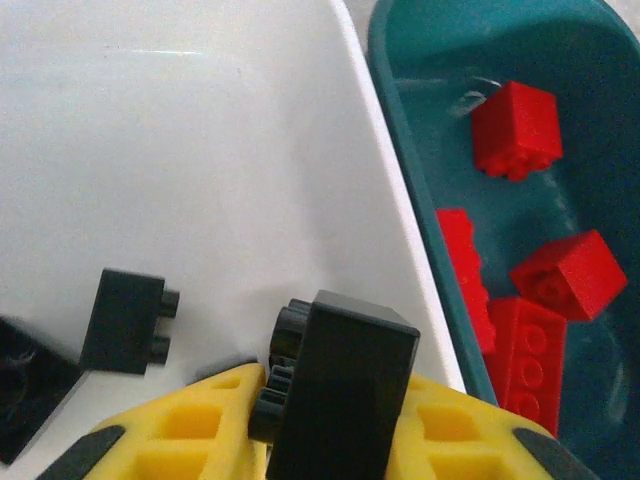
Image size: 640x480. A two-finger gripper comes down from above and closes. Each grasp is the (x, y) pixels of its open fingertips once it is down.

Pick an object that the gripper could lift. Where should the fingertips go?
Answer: [[67, 314], [203, 335]]

